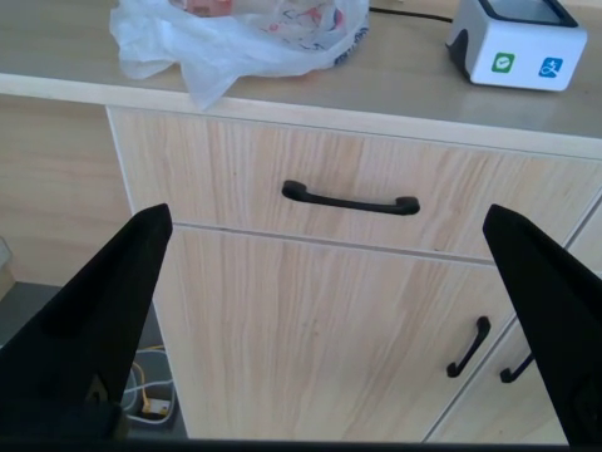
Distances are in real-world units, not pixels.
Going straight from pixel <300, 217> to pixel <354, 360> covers 27.8 cm.
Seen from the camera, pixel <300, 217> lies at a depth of 44.1 cm.
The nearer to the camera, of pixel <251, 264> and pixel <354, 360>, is pixel <251, 264>.
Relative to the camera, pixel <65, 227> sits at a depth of 117.1 cm.
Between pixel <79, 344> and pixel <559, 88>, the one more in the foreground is pixel <79, 344>.
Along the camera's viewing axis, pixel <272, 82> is 38.4 cm out.
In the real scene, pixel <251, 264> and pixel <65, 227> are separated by 90.4 cm, point to point.
